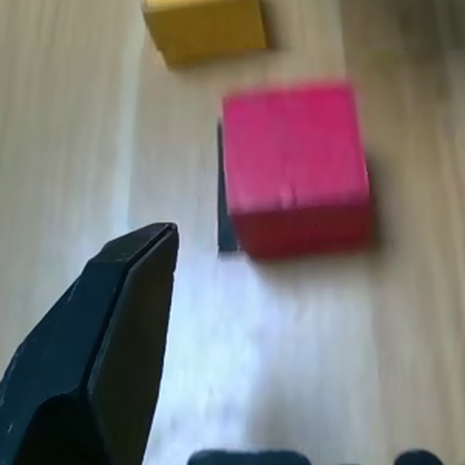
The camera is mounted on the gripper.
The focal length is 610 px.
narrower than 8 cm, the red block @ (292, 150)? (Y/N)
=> Y
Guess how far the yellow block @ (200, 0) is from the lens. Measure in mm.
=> 211 mm
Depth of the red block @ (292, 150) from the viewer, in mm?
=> 172 mm
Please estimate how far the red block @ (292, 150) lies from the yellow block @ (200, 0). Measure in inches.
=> 3.0 in
